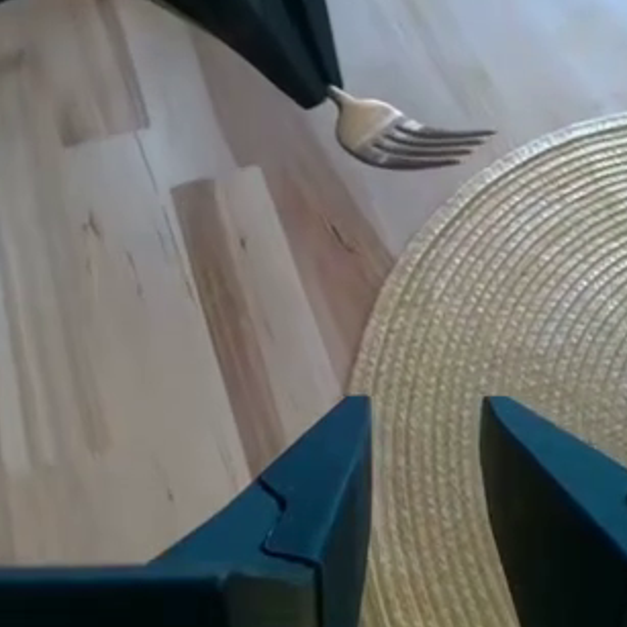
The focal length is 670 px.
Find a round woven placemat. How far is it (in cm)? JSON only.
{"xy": [570, 278], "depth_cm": 30.0}
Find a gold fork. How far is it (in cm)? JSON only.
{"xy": [384, 139], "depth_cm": 23.0}
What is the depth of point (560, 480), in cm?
7.4
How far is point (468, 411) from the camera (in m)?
0.27
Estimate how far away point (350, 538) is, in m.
0.08
